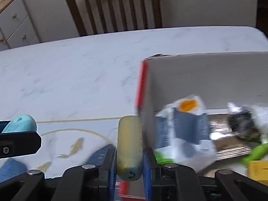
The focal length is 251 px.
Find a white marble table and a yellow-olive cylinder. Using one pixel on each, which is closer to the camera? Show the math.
White marble table: at (64, 72), depth: about 56.4 cm
Yellow-olive cylinder: at (129, 147), depth: about 14.2 cm
Comparison: 14.2 < 56.4
Closer: yellow-olive cylinder
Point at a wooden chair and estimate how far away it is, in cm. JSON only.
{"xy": [113, 0], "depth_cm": 116.8}
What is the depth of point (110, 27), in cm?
125.6
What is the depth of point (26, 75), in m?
0.589
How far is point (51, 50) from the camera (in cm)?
65.5
